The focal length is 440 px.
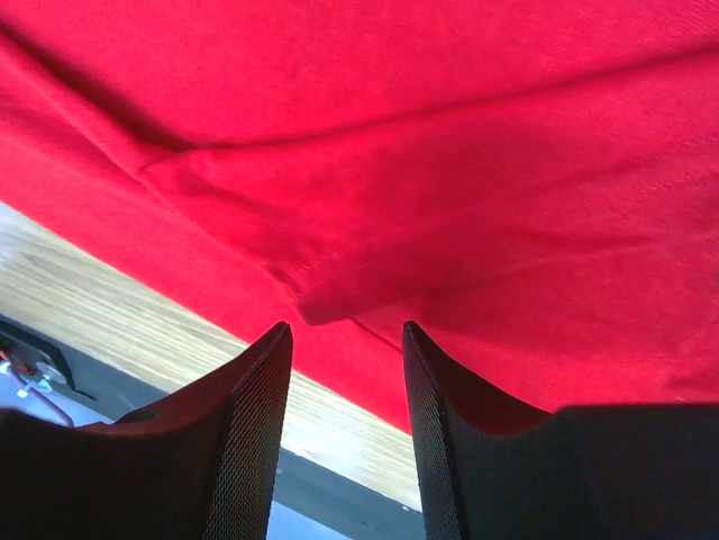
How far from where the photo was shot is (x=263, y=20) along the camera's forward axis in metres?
0.115

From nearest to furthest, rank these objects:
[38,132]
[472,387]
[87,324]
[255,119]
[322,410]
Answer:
1. [472,387]
2. [255,119]
3. [38,132]
4. [322,410]
5. [87,324]

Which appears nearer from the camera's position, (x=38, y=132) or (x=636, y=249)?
(x=636, y=249)

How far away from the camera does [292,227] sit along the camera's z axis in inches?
6.29

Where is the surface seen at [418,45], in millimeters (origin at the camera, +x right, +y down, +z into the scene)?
(13, -54, 105)

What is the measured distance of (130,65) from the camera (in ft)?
0.459

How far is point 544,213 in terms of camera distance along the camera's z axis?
12.0 cm

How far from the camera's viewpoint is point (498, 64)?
101 millimetres

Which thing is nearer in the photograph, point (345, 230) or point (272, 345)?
point (272, 345)

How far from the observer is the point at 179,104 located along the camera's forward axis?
143mm

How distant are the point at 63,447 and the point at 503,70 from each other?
0.107 metres

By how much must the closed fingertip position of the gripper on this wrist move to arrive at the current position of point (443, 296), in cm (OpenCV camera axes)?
(3.4, -1.1, 0.5)

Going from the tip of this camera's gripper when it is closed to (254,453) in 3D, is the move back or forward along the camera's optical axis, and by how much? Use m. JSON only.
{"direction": "back", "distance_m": 0.052}

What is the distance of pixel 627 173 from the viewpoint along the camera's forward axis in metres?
0.106

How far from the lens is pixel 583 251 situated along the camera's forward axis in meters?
0.123

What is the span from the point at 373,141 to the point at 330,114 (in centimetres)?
1.5

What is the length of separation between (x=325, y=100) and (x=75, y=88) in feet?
0.322

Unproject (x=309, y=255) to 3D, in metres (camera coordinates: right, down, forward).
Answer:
(-0.020, -0.006, 0.165)

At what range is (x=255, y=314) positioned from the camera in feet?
0.674

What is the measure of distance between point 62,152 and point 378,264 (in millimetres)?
140

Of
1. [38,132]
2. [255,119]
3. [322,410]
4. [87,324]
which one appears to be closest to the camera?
[255,119]

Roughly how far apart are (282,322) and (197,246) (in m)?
0.065

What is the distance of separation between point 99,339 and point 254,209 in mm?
227

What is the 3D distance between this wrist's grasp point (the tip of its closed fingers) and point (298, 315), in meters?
0.045

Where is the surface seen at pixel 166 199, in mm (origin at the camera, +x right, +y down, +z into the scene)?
(-74, -28, 167)

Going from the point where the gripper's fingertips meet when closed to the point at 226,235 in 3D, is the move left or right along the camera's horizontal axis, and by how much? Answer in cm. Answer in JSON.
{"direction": "left", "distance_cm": 4.7}
